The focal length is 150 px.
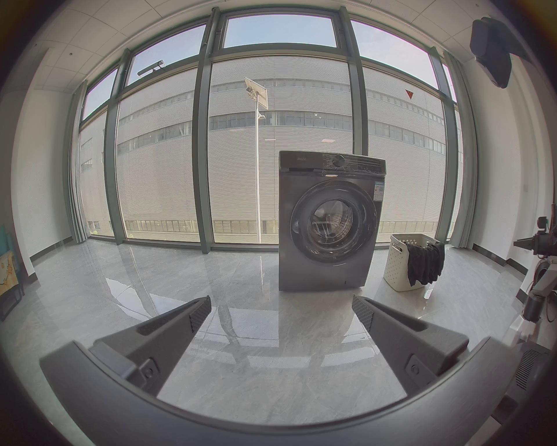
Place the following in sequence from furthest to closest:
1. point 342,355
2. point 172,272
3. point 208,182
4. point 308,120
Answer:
point 208,182, point 308,120, point 172,272, point 342,355

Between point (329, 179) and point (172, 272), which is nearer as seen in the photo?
point (329, 179)

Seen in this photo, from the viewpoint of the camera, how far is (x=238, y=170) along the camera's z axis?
1.355m

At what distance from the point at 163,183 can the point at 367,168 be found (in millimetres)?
1880

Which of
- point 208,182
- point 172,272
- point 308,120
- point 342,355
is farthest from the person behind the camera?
point 208,182

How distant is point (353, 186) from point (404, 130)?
51.67 inches

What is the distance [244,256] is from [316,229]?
0.845 m

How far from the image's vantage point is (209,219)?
4.759 feet

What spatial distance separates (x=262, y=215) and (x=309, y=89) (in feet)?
4.324

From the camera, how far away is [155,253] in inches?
54.13

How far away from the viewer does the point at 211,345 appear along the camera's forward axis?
0.544m

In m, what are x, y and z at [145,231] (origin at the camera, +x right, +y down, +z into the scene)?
(-1.706, 0.108, 1.556)

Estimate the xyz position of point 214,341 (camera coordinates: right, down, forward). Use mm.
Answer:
(-301, 560, 566)

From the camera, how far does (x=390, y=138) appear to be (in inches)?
46.58

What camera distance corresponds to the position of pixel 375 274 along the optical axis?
1.053m

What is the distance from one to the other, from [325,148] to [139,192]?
214.7cm

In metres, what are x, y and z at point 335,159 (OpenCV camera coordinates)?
(0.282, -0.315, 0.681)

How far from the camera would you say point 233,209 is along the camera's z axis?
4.787 ft

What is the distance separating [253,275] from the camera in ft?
3.628

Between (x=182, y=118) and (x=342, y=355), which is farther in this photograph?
(x=182, y=118)

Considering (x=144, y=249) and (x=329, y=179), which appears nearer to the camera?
(x=329, y=179)

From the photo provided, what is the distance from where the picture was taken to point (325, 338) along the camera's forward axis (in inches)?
23.35

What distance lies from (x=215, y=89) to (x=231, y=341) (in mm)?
2016
